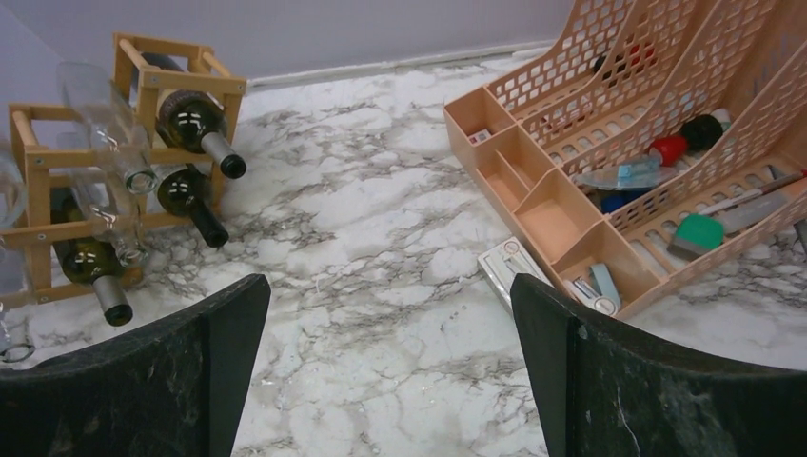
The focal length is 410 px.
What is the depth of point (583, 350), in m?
0.091
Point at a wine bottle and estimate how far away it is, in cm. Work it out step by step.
Position in the image: (183, 190)
Edge pixels: (158, 170), (220, 222)
Size in the image = √((220 - 158)² + (222 - 170)²) = 81 px
Real size ≈ 11.2 cm
Depth = focal length · real size / size in the image = 410 · 11.2 / 81 = 56.7 cm
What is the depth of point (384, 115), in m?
0.686
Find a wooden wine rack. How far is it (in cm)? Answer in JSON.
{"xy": [208, 78], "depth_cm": 51.2}
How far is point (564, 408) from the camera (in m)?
0.101
